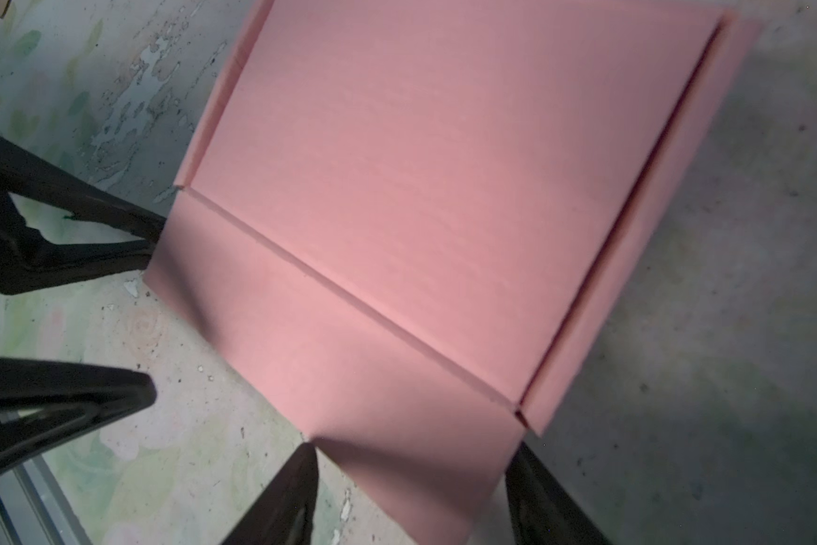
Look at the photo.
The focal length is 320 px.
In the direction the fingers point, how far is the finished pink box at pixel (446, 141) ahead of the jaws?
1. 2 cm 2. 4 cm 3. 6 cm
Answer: 2
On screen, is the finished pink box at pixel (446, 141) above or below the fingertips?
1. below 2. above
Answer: 2
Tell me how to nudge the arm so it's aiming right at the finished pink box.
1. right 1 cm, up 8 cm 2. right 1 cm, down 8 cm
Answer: 1
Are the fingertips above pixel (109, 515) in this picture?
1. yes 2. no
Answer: 1
